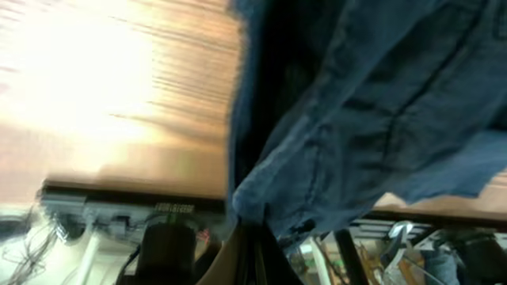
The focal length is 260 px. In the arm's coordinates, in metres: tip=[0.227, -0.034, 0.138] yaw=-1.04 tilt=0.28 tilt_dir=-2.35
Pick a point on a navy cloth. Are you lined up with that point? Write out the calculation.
Navy cloth: at (368, 117)
Where the gripper would land: (240, 59)
Offset right in the image ≈ 0.131 m
Offset up in the image ≈ -0.067 m
Image right, in the arm's axes = (cos(yaw), sin(yaw)) = (cos(-1.04), sin(-1.04)) = (0.506, -0.862)
Image up, in the arm's axes = (-sin(yaw), cos(yaw)) = (0.862, 0.506)
Move = offset right × image right + offset up × image up = 0.131 × (0.506, -0.862) + (-0.067) × (0.862, 0.506) = (0.009, -0.147) m
Goal = tip + move = (0.227, -0.034) + (0.009, -0.147) = (0.236, -0.181) m
Distance to move = √(0.009² + (-0.147)²) = 0.147 m
Lined up (within 0.02 m)? 0.147 ≥ 0.02, so no
